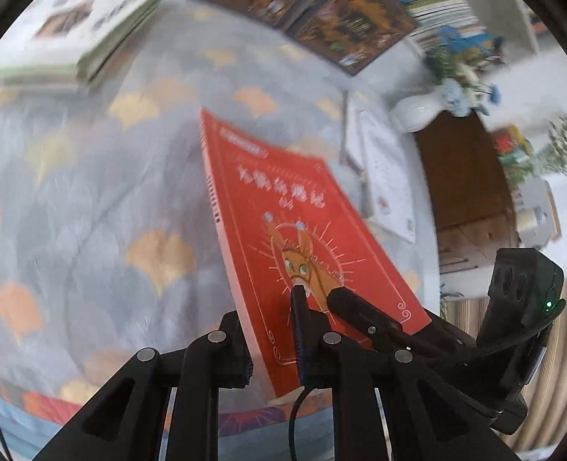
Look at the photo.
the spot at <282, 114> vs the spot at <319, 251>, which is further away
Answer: The spot at <282, 114>
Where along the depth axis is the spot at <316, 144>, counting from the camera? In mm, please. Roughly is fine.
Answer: 293 mm
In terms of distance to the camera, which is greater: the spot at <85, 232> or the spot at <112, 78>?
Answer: The spot at <112, 78>
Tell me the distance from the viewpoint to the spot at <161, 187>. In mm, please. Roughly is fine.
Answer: 173 mm
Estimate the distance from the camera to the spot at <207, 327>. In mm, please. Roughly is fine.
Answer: 171 mm
